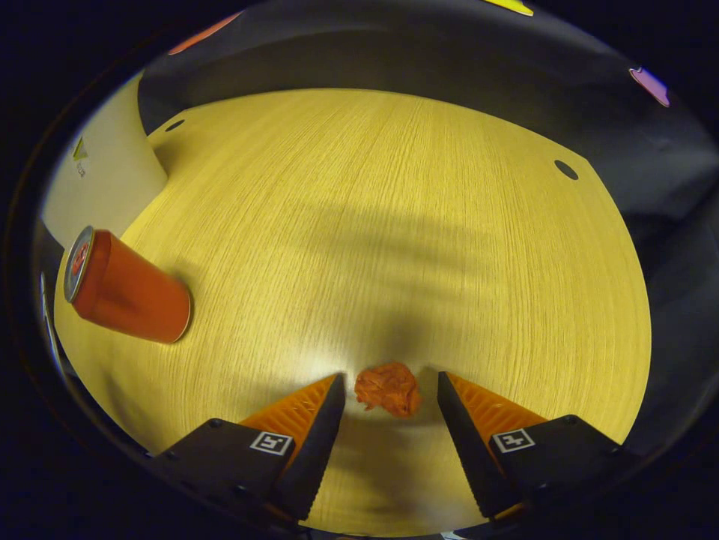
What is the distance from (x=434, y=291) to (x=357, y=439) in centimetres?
13.3

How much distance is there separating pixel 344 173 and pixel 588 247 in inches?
12.07

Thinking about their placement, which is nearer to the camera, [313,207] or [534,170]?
[313,207]

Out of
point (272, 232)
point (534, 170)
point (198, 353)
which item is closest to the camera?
point (198, 353)

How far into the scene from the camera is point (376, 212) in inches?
7.88

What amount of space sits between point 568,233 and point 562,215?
0.03 meters

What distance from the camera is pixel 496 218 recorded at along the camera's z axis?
0.20 metres

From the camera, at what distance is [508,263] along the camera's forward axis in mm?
181

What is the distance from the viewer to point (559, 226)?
20.6 cm

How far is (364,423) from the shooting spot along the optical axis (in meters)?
0.13

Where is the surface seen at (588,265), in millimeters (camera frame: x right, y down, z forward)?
(261, -9, 184)

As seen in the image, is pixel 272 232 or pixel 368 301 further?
pixel 272 232

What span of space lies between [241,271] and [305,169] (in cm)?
13.7

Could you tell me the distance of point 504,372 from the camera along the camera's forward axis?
0.14m

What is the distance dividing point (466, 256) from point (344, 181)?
0.14m

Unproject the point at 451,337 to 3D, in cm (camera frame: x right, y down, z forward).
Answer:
(6.4, 5.3, 15.3)

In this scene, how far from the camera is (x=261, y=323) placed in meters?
0.15

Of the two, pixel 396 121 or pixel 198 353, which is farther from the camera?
pixel 396 121

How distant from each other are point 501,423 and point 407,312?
0.340ft

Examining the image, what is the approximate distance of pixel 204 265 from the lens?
6.92 inches

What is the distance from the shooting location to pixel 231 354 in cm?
14.5

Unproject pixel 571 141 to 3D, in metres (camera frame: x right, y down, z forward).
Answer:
(0.497, -0.373, 0.329)

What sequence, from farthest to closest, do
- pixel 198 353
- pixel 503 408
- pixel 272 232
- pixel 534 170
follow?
pixel 534 170 > pixel 272 232 > pixel 198 353 > pixel 503 408
